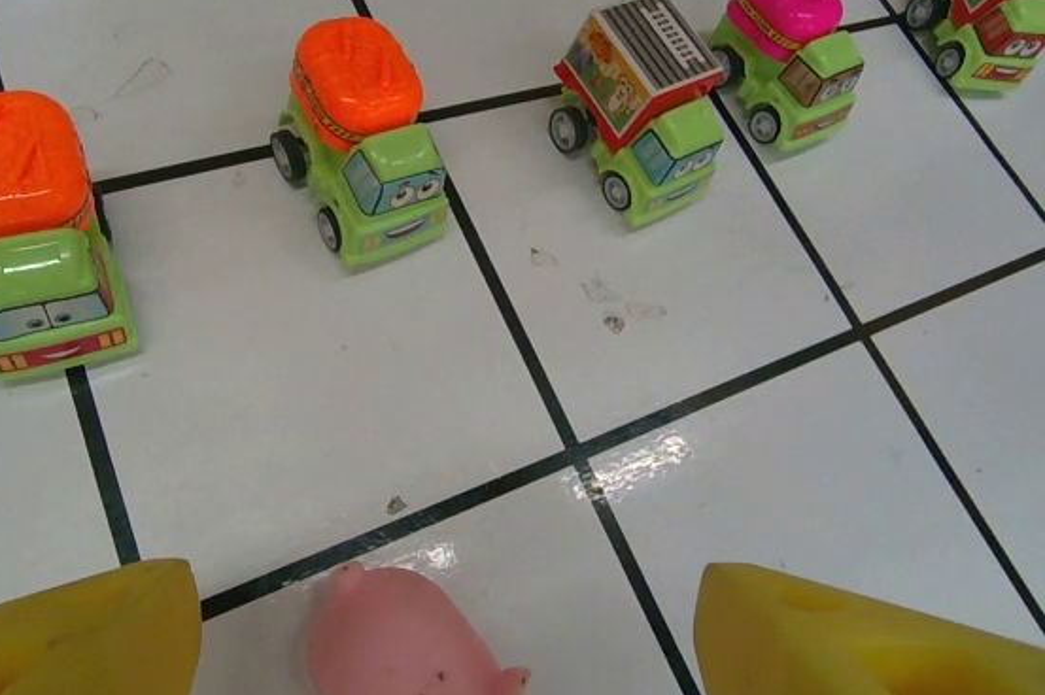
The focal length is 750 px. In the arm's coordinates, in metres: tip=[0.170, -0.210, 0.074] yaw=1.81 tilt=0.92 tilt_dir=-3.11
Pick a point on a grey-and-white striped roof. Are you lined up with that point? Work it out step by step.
Grey-and-white striped roof: pixel (645, 48)
Going straight down, the gripper lands at: (382, 617)
Offset right in the picture ≈ 0.059 m
Offset up in the picture ≈ 0.133 m
Picture right, in the arm's axes = (cos(yaw), sin(yaw)) = (cos(1.81), sin(1.81)) = (-0.237, 0.972)
Picture up, in the arm's axes = (-sin(yaw), cos(yaw)) = (-0.972, -0.237)
Move = offset right × picture right + offset up × picture up = 0.059 × (-0.237, 0.972) + 0.133 × (-0.972, -0.237) = (-0.143, 0.026) m
Goal = tip + move = (0.170, -0.210) + (-0.143, 0.026) = (0.027, -0.184) m
Length of the move = √((-0.143)² + 0.026²) = 0.145 m
Lined up (within 0.02 m)? 0.145 ≥ 0.02, so no
